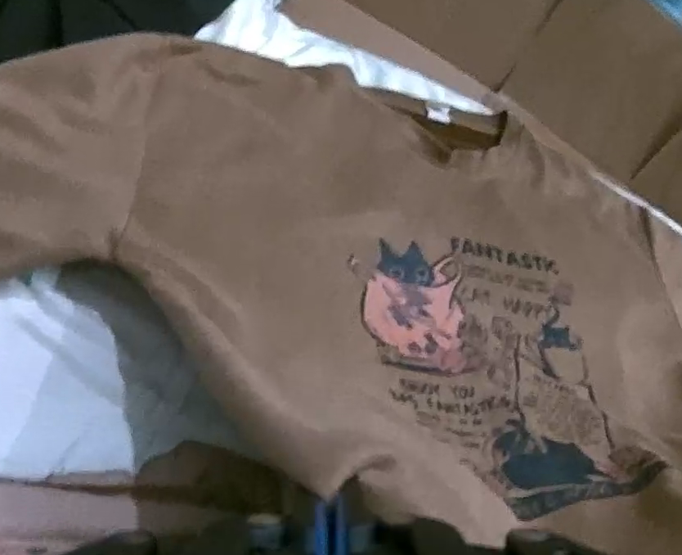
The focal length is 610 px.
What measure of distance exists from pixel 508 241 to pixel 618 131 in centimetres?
30.2

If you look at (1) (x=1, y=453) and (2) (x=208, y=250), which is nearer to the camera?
(1) (x=1, y=453)

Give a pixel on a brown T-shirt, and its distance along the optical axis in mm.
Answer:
[263, 231], 402 mm

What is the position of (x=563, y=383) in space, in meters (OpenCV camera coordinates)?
(0.170, 0.078, 0.436)

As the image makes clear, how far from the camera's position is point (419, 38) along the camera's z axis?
2.293 feet

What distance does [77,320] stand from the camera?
31.7 cm

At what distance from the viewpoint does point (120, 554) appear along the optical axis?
0.263 ft

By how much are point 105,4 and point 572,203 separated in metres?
0.47

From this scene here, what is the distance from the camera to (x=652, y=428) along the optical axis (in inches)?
17.61

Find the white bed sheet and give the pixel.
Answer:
(2,370)

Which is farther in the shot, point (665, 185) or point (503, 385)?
point (665, 185)

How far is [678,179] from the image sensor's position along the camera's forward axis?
664mm

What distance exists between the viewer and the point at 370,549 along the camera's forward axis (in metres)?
0.10

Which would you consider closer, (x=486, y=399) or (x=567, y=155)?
(x=486, y=399)

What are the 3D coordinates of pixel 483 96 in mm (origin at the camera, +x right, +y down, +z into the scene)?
(169, -218, 686)

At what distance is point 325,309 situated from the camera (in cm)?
39.0

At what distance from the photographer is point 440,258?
45.3 cm

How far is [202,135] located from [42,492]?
267 mm

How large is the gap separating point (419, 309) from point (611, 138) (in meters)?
0.43
